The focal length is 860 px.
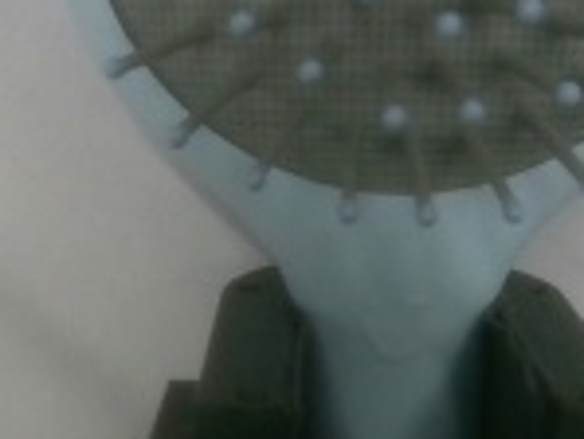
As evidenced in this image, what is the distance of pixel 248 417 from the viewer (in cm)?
6.8

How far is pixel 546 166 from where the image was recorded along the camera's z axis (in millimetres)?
78

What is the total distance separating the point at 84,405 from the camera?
11.4 centimetres

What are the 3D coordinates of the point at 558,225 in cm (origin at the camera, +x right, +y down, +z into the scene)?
(3.4, 0.1, 10.9)

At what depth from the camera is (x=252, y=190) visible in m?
0.08

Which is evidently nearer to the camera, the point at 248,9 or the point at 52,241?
the point at 248,9

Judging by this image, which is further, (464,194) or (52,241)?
(52,241)

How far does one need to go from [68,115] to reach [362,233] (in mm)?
48

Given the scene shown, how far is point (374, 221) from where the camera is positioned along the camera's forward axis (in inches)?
3.09

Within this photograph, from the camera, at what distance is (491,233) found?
79 millimetres

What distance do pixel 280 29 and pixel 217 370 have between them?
3.0 cm

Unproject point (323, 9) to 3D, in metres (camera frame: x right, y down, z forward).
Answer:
(0.003, -0.018, 0.076)

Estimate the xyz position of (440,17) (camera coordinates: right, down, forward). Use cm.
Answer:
(1.3, -1.7, 7.5)

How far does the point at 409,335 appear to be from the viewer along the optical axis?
0.263 ft

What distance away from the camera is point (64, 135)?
10.9cm

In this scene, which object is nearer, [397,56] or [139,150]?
[397,56]

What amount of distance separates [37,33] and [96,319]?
0.121ft

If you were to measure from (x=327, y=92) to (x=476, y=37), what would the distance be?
0.045 feet

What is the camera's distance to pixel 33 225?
0.363 ft

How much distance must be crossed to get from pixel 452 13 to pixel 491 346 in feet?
0.10
